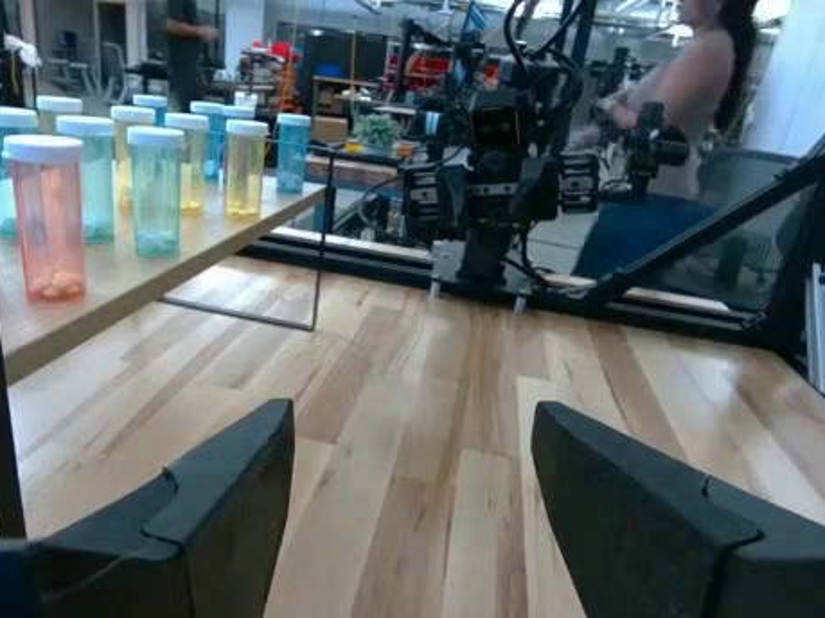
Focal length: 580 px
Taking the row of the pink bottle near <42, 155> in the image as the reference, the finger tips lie below it.
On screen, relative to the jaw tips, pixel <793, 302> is higher.
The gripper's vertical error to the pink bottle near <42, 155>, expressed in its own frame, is 4 cm up.
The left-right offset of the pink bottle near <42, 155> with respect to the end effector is 13 cm left.
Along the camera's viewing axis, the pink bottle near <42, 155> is 20 cm out.
